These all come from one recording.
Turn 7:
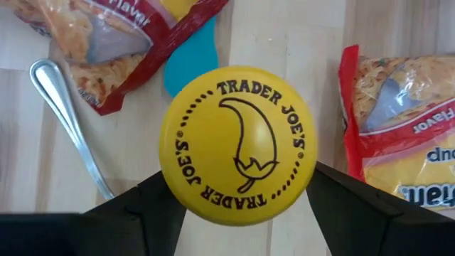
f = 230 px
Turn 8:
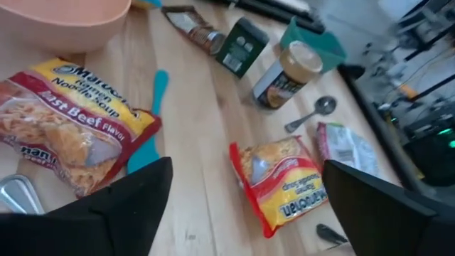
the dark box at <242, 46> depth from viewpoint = 36.9 centimetres
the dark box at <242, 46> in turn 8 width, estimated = 5.7 centimetres
